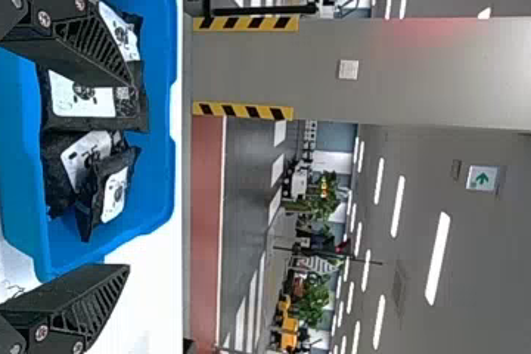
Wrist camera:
max dimension of the black packet at pixel (99, 204):
10.1 cm
the black packet at pixel (99, 204) range from camera:
33.4 cm
the black packet at pixel (99, 204) distance from the white label at pixel (117, 180):
3.9 cm
